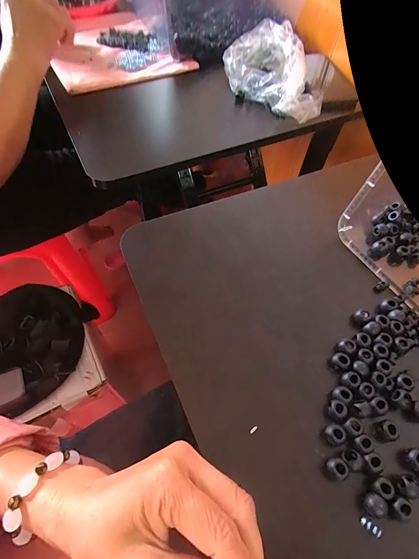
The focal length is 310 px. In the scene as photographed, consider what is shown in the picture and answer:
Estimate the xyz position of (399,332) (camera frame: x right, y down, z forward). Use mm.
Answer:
(181, 50, 295)

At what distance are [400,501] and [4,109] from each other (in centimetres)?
60.9

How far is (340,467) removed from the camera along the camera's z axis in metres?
0.234

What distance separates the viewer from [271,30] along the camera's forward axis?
1.683 ft

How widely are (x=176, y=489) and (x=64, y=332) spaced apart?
47.6 centimetres

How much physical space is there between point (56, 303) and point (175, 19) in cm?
56.6

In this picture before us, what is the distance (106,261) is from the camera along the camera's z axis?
1.226 metres

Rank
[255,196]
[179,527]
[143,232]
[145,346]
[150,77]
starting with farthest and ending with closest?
[145,346]
[150,77]
[255,196]
[143,232]
[179,527]

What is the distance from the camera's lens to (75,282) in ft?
3.360

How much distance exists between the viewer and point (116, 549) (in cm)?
16.1

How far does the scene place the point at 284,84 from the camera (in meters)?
0.476

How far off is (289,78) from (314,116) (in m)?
0.070

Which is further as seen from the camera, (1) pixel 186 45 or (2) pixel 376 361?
(1) pixel 186 45

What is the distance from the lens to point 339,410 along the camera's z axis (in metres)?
0.254

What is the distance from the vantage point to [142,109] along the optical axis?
0.566 meters

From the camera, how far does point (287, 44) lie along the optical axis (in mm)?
488

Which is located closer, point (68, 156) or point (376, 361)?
point (376, 361)

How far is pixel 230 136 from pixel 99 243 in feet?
2.541

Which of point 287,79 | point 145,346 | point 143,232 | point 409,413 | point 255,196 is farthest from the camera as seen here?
point 145,346

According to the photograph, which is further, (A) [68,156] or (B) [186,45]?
(A) [68,156]

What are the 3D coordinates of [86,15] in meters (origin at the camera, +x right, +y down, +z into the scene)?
(-0.255, -0.548, 0.641)

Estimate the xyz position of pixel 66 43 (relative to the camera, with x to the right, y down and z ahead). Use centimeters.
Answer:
(-24.5, -40.3, 52.9)

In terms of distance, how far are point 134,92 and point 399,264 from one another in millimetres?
507
